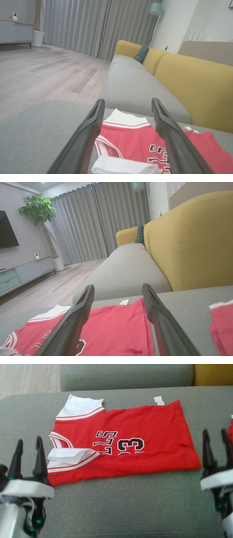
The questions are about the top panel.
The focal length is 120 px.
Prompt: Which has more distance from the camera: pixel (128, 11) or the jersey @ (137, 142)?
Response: Pixel (128, 11).

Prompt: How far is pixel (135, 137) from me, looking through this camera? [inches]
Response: 12.9 inches.

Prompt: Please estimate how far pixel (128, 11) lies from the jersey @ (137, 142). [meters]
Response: 3.783 meters.

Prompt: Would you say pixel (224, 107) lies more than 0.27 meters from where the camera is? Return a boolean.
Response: True

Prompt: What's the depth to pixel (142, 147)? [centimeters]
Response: 29.9 centimeters.

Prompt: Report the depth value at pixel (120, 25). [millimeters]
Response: 3459 millimeters.

